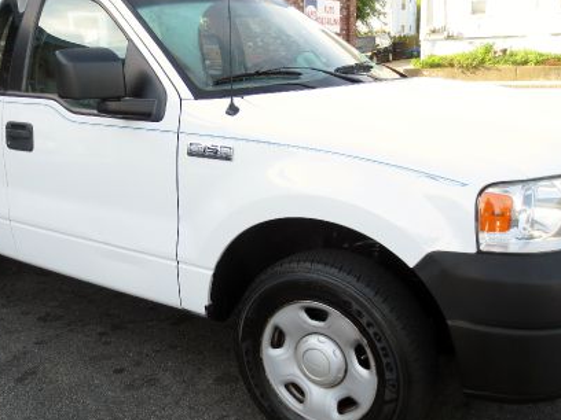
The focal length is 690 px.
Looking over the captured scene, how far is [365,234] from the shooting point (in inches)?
95.3

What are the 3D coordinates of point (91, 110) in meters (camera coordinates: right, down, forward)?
(-0.89, -0.47, 3.20)

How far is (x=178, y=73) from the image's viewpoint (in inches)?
117

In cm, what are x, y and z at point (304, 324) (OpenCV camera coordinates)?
(9, 45, 269)

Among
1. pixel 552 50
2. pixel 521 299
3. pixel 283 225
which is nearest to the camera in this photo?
pixel 521 299

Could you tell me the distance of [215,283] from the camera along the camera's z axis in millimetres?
2901

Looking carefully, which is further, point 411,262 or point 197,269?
point 197,269

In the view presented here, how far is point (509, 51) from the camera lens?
89.0 feet

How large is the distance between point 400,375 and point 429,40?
30781 millimetres

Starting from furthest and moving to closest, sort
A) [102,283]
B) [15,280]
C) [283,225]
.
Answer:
[15,280]
[102,283]
[283,225]

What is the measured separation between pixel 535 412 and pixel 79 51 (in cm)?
252

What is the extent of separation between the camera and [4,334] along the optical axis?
153 inches

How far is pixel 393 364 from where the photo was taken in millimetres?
2453

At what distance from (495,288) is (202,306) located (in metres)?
1.26

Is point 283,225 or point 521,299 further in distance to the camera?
point 283,225

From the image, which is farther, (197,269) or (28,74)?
(28,74)

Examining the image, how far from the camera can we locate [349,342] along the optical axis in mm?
2591

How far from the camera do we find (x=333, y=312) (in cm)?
259

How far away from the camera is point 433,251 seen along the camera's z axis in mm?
2299

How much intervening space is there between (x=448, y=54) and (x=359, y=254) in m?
29.3

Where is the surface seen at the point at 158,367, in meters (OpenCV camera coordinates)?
(-0.63, 0.81, 3.49)

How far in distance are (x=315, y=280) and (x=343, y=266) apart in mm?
112

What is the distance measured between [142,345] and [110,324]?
1.21 feet
